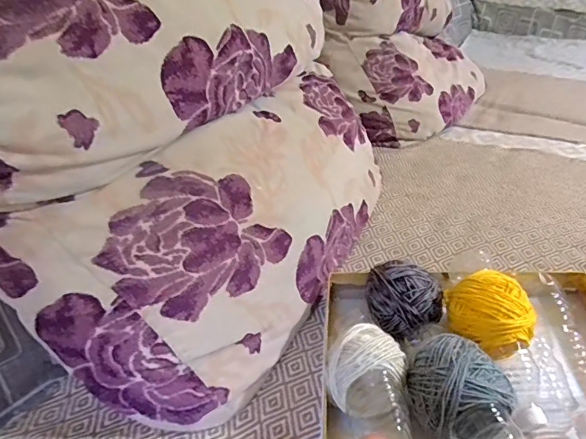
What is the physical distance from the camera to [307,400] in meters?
0.514

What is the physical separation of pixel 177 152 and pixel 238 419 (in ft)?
0.989

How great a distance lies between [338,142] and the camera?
703mm

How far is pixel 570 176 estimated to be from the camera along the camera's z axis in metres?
0.876

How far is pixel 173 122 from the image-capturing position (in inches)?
19.78

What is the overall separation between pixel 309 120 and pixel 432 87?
524mm

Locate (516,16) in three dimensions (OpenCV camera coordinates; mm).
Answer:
(952, -865, 1841)

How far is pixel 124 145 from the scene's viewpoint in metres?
0.469

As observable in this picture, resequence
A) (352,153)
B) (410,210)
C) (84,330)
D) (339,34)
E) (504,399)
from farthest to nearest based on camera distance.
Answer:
(339,34)
(410,210)
(352,153)
(84,330)
(504,399)

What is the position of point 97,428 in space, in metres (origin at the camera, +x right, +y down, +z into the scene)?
(-0.200, 0.216, 0.496)

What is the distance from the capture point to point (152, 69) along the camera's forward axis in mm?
483

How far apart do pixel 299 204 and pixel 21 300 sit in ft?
1.036

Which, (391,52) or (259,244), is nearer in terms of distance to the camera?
(259,244)

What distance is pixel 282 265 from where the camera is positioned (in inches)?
22.21

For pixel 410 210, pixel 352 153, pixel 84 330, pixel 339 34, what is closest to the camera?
pixel 84 330

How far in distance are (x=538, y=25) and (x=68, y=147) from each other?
78.38 inches

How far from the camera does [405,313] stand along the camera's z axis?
1.732 ft

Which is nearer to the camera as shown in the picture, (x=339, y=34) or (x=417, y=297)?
(x=417, y=297)

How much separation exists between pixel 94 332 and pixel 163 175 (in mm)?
171

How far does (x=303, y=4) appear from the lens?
690 mm

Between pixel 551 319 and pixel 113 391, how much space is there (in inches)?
20.81

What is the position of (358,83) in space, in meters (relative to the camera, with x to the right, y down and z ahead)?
(0.147, -0.302, 1.001)

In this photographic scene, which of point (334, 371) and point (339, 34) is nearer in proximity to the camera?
point (334, 371)
